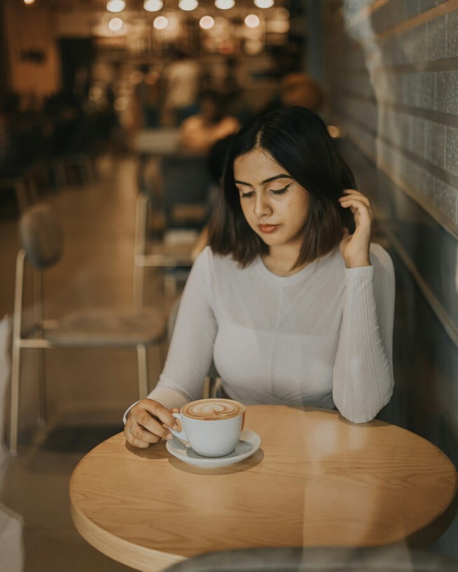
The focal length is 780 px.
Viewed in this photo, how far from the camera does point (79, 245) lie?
5297 mm

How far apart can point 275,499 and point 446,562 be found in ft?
1.16

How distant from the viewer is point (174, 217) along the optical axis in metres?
5.11

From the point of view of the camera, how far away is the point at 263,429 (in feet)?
3.95

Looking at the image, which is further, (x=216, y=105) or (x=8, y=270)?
(x=216, y=105)

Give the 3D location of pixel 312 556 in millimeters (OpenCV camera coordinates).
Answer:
(76, 248, 714)

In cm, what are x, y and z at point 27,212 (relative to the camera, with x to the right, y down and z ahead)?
(-71, -26, 275)

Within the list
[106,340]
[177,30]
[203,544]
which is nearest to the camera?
[203,544]

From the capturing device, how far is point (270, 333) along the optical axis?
4.97 feet

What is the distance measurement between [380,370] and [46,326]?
1730 mm

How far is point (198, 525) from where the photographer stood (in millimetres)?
932

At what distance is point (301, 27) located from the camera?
156 inches

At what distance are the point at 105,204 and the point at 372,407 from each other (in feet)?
14.6

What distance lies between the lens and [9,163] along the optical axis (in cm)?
411

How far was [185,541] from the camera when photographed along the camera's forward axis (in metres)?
0.90

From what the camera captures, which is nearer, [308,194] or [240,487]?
[240,487]

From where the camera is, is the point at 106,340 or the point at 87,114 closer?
the point at 106,340

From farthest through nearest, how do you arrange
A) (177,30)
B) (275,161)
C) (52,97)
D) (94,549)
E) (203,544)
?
(52,97) > (177,30) > (275,161) > (94,549) > (203,544)

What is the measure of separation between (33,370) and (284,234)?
1439mm

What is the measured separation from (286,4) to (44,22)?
41.9 inches

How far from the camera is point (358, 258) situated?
1338 millimetres

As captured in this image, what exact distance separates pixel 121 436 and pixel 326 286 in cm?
52

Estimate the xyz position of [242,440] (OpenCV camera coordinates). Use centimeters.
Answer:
(2, 23, 113)
